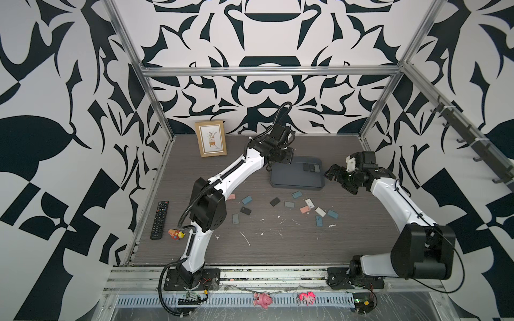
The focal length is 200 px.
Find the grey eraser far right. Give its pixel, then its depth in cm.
(330, 213), 91.8 cm
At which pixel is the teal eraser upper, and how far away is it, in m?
(296, 194), 0.976 m
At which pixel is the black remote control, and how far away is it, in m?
(162, 207), 0.921 m
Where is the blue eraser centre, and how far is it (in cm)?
(319, 221), 89.4 cm
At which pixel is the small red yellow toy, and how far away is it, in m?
(176, 234), 0.826 m
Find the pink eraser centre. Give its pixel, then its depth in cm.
(306, 209), 92.2 cm
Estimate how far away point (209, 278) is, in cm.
75.0
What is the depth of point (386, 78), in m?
0.987
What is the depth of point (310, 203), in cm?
94.8
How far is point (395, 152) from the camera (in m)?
0.994
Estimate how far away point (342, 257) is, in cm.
81.0
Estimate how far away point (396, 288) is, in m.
0.735
